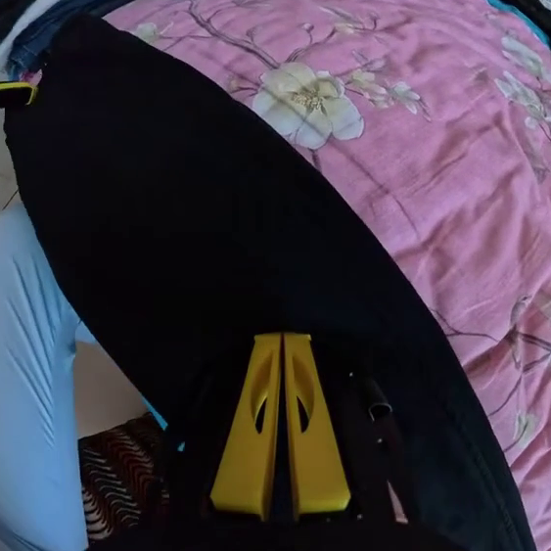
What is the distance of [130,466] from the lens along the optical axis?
1.254 ft

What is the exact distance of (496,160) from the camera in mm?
217

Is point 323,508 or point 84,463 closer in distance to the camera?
point 323,508

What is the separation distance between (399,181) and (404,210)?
0.03m

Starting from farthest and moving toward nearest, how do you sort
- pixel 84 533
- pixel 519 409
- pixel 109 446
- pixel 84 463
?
pixel 109 446, pixel 84 463, pixel 84 533, pixel 519 409

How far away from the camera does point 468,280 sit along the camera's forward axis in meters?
0.19

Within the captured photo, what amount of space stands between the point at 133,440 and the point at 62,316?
324mm

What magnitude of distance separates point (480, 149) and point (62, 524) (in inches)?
23.96

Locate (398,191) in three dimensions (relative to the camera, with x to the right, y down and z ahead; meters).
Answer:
(0.095, -0.069, 0.203)

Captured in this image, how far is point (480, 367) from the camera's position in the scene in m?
0.17

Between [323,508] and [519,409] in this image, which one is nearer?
[323,508]

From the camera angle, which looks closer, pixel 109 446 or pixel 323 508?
pixel 323 508

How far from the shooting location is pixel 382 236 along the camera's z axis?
0.653 feet

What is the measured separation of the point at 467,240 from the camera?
0.641 ft

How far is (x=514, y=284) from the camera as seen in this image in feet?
0.61

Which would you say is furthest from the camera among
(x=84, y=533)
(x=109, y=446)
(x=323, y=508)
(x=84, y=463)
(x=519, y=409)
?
(x=109, y=446)

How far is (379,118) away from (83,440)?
0.64 metres

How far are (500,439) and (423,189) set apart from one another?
0.22 m

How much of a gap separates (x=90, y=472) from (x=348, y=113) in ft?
1.94

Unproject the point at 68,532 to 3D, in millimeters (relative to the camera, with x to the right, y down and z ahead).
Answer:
(-254, 285, 170)

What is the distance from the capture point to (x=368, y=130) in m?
0.21

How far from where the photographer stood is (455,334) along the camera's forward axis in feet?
0.60

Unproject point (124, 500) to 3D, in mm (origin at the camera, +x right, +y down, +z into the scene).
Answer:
(-253, 350, 306)
